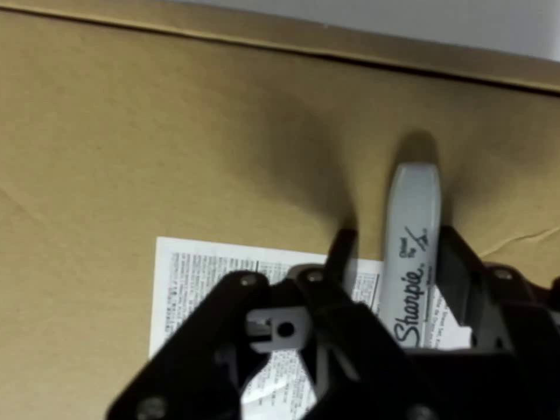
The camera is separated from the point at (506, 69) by 14.5cm.
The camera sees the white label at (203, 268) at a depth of 16.3cm.
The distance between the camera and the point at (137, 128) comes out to 15.1cm.
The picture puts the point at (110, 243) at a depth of 16.1cm.
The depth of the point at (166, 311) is 16.8cm.
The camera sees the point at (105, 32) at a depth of 14.5cm.
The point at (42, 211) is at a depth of 15.9cm.
